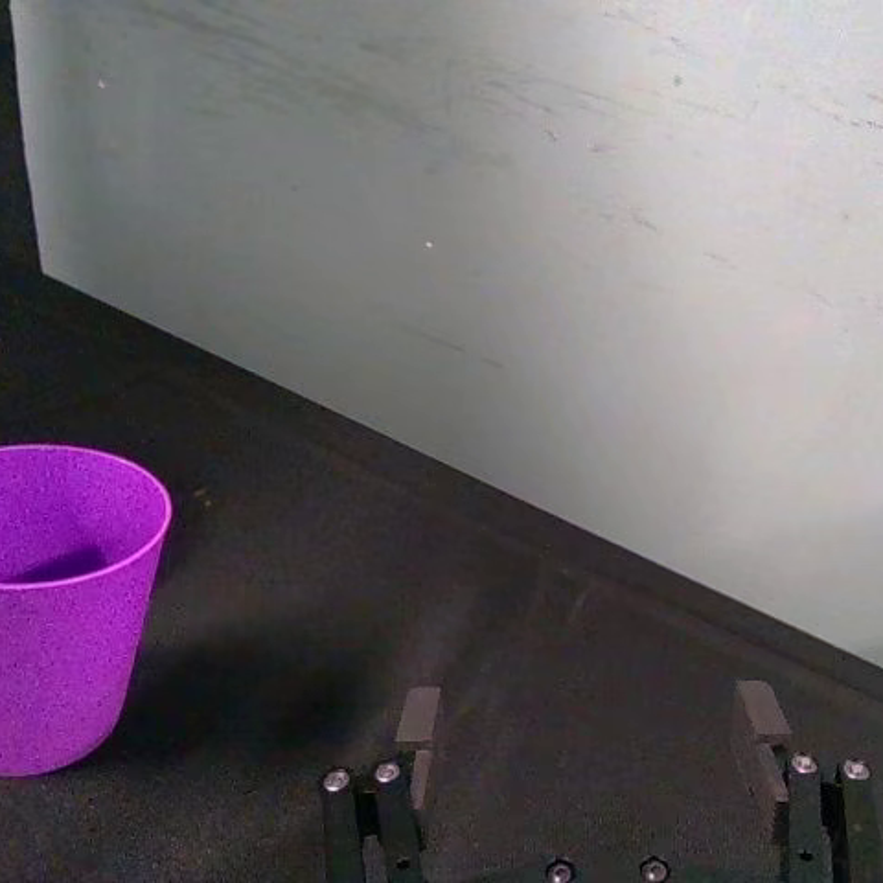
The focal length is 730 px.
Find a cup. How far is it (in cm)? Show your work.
Pixel: (57, 528)
Edge pixels: (60, 447), (60, 766)
Apparent size = 766 - 447 = 319 px
Physical size ≈ 9.7 cm
Depth = focal length × physical size / apparent size = 730 × 9.7 / 319 = 22.2 cm
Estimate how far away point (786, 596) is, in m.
0.737
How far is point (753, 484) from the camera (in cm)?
70.4
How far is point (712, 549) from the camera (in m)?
0.742
